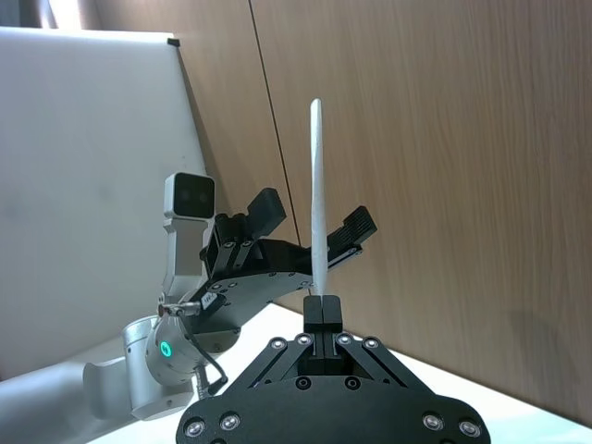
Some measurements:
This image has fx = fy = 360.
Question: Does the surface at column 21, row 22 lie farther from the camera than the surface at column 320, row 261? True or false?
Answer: true

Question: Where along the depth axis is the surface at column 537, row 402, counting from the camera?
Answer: I'd estimate 425 mm.

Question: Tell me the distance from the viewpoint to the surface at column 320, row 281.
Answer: The depth is 186 mm.

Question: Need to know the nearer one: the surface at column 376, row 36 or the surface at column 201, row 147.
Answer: It's the surface at column 376, row 36.

